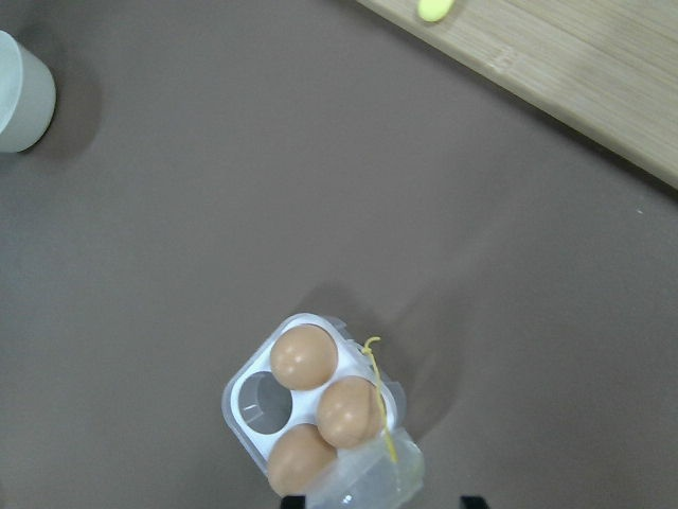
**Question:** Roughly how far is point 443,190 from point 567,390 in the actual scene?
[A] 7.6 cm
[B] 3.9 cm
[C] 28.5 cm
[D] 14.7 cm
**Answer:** D

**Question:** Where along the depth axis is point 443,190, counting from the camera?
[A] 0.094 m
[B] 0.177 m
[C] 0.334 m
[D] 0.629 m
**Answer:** C

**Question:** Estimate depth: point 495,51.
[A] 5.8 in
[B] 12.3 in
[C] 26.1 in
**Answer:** B

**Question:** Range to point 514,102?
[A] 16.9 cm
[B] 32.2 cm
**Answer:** B

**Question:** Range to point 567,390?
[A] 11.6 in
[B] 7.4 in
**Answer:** A

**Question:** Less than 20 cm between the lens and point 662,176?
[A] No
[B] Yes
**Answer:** A

